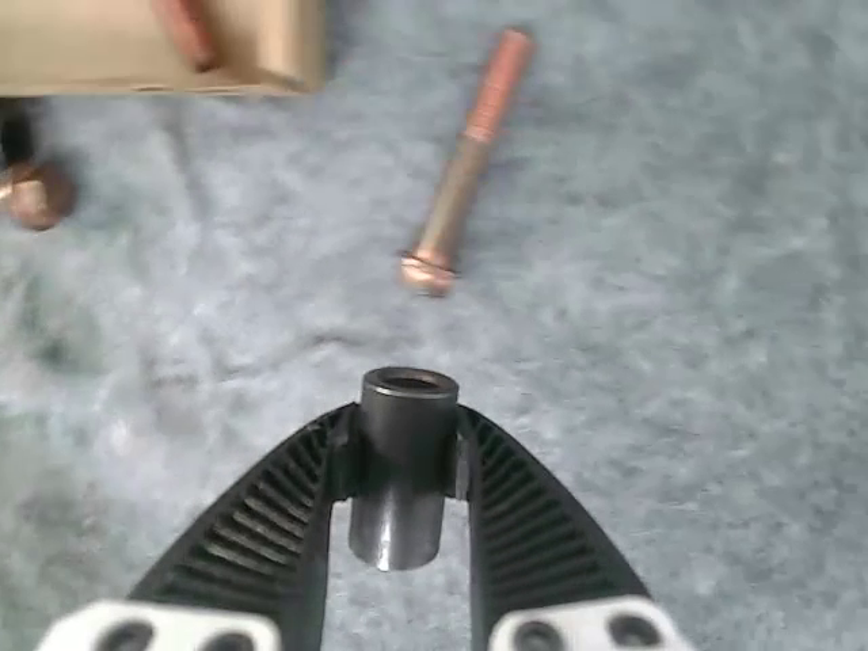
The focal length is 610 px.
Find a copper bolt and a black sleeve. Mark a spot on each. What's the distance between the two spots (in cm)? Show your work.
Copper bolt: at (468, 163), depth ≈ 17.8 cm
Black sleeve: at (403, 475), depth ≈ 11.5 cm
Offset across the image ≈ 7.7 cm
Depth offset = 17.8 − 11.5 = 6.3 cm
Straight-line distance = √(offset across the image² + depth offset²) = √(7.7² + 6.3²) = 9.9 cm
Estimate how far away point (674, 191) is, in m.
0.174
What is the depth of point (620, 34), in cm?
16.6
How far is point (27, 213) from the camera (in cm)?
19.4
